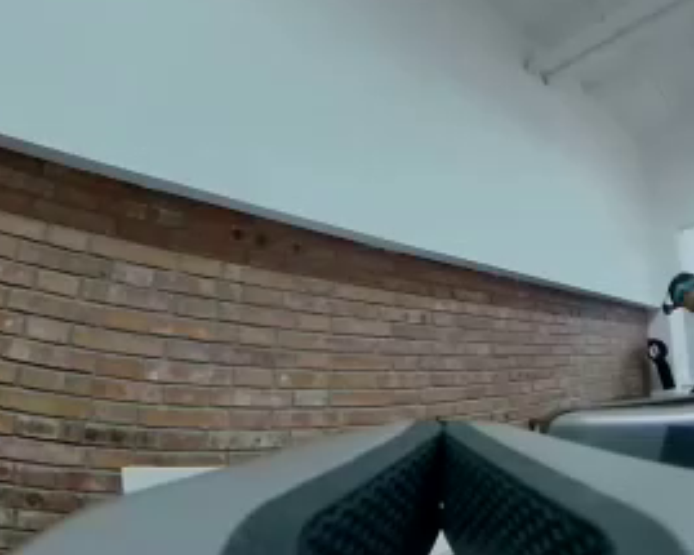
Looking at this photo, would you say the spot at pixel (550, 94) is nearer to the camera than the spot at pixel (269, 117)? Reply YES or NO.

NO

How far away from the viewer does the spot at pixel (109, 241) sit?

about 1035 millimeters

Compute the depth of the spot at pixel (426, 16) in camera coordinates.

about 1666 millimeters

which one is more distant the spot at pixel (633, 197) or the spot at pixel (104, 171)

the spot at pixel (633, 197)

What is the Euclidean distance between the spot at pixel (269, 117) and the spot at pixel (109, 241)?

about 587 millimeters

